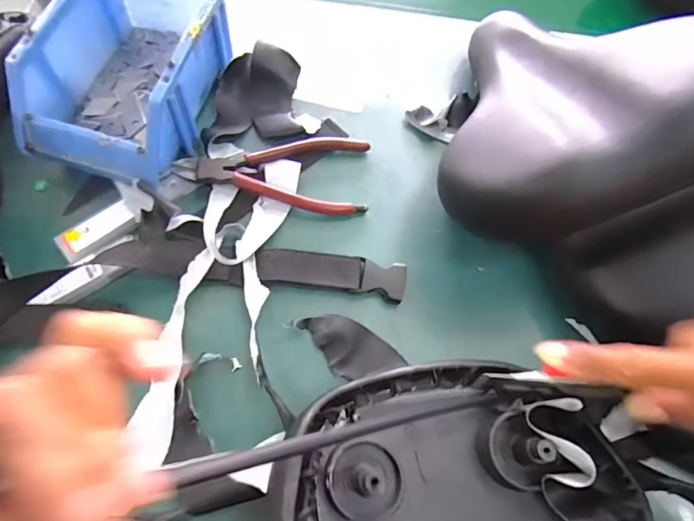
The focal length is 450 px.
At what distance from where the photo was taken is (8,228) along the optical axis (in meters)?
0.322

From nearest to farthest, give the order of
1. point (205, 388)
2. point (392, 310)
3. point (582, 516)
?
point (582, 516)
point (205, 388)
point (392, 310)

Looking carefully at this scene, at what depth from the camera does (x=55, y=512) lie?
4.07 inches

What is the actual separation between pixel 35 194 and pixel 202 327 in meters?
0.185

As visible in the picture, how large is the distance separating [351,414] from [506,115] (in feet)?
0.728

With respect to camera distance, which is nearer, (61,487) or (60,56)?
(61,487)

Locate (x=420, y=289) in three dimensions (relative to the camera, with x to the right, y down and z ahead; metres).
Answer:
(0.054, 0.022, 0.345)

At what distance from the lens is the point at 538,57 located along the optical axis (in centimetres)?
34.3

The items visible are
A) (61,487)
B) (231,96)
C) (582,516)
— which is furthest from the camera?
(231,96)

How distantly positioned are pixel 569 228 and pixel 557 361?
3.24 inches

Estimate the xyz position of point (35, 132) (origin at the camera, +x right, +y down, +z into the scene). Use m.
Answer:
(-0.237, -0.098, 0.319)

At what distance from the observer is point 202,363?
0.964ft

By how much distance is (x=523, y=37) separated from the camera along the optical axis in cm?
36.7

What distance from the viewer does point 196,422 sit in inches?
11.04

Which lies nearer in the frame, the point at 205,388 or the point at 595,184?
the point at 595,184

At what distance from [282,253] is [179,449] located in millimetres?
150

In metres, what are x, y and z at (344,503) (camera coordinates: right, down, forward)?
(-0.002, 0.124, 0.230)

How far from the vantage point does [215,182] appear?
1.154ft

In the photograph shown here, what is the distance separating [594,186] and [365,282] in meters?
0.152

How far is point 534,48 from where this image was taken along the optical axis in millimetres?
355

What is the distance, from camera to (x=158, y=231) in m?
0.315

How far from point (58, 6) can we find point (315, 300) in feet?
0.975

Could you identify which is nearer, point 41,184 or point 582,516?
point 582,516
